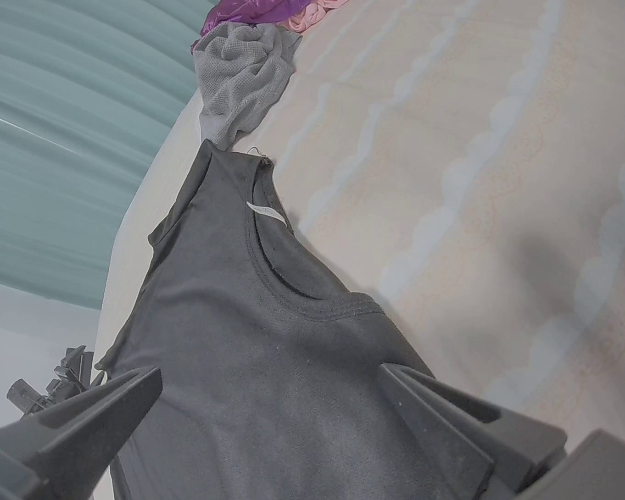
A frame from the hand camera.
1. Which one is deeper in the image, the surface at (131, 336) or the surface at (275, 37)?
the surface at (131, 336)
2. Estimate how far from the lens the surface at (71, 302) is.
roughly 1.611 meters
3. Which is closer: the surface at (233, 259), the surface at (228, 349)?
the surface at (228, 349)
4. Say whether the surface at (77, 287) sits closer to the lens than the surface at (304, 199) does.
no
